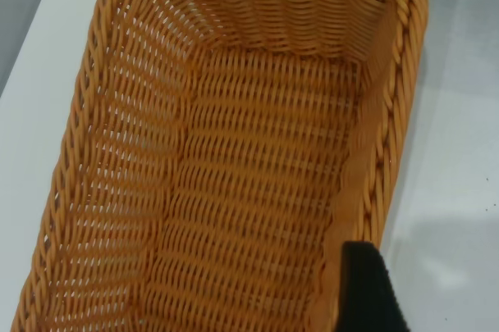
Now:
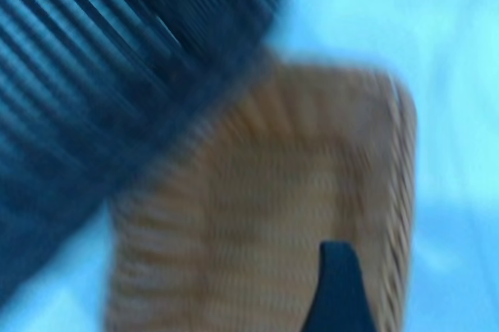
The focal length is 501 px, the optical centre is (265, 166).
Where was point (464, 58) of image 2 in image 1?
out of view
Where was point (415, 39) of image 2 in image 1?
out of view
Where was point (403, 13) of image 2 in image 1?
out of view
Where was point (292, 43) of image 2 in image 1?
out of view
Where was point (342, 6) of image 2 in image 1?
out of view
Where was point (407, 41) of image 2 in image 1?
out of view
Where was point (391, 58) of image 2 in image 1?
out of view
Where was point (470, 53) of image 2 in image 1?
out of view
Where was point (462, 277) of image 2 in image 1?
out of view
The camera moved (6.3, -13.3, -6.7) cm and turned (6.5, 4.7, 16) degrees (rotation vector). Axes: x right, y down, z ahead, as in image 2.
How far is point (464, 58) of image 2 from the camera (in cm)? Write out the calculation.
In image 1: out of view, so can't triangulate
Depth by eye ≈ 35.5 cm
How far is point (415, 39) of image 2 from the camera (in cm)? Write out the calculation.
In image 1: out of view, so can't triangulate
Depth by eye ≈ 36.6 cm
